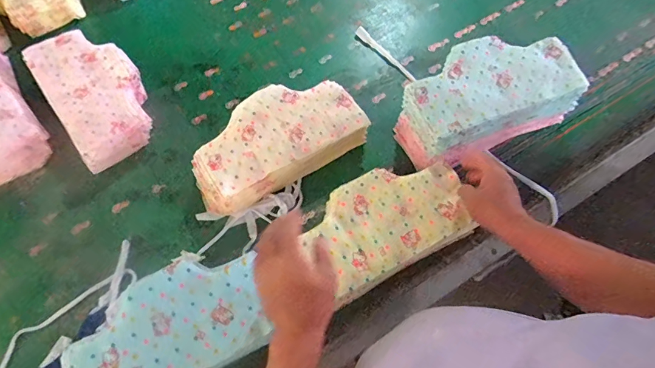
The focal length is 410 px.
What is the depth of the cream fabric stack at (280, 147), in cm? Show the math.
Edges: (196, 185), (354, 98)
Physical span ≈ 33.7 cm
Span in pixels = √((354 − 196)² + (185 − 98)²) = 180 px
Depth = focal length × physical span / span in pixels = 410 × 33.7 / 180 = 76.8 cm
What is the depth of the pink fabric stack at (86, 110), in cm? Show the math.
Edges: (61, 33), (133, 154)
Physical span ≈ 28.6 cm
Span in pixels = √((133 − 61)² + (154 − 33)²) = 141 px
Depth = focal length × physical span / span in pixels = 410 × 28.6 / 141 = 83.2 cm
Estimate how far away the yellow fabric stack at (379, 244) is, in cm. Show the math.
Edges: (308, 252), (452, 170)
Physical span ≈ 27.4 cm
Span in pixels = √((452 − 308)² + (252 − 170)²) = 166 px
Depth = focal length × physical span / span in pixels = 410 × 27.4 / 166 = 67.7 cm
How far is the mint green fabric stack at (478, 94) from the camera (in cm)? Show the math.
Edges: (393, 129), (574, 58)
Physical span ≈ 37.1 cm
Span in pixels = √((574 − 393)² + (129 − 58)²) = 194 px
Depth = focal length × physical span / span in pixels = 410 × 37.1 / 194 = 78.4 cm
